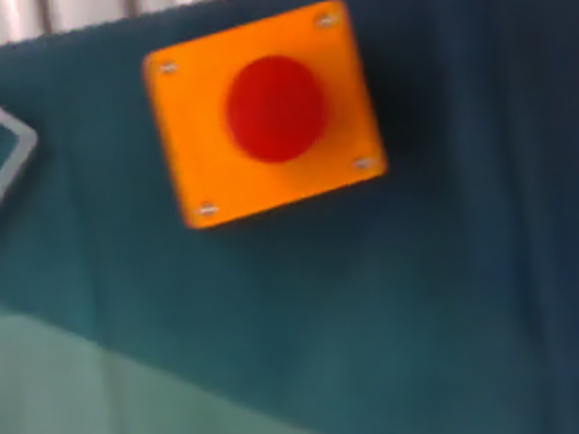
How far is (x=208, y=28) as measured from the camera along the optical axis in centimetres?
40.2

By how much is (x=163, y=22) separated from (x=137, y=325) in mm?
137

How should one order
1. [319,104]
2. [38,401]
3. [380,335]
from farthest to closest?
[380,335] → [38,401] → [319,104]

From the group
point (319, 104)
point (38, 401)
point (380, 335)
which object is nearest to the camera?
point (319, 104)

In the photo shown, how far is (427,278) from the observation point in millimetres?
417

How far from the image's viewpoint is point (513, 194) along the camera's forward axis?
16.77 inches

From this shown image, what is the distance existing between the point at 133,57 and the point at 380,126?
0.384 ft

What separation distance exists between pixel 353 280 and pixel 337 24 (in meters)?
0.123

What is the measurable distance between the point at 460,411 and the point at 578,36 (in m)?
0.183

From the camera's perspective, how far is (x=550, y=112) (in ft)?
1.411

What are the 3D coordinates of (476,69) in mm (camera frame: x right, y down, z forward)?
(86, -68, 424)

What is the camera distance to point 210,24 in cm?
40.2

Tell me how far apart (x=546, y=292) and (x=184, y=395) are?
17.6cm

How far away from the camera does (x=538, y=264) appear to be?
42.7 cm

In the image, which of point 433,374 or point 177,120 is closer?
point 177,120

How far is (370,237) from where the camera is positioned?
0.413 meters

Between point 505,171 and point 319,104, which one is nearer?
point 319,104

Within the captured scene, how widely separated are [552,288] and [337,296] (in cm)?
10.2

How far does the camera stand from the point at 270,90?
0.325 m

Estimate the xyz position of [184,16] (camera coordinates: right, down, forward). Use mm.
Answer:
(-47, -91, 401)

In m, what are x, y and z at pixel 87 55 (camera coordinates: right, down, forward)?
(-0.090, -0.072, 0.391)

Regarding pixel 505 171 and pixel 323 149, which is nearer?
pixel 323 149

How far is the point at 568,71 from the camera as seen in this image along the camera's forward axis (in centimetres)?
43.2
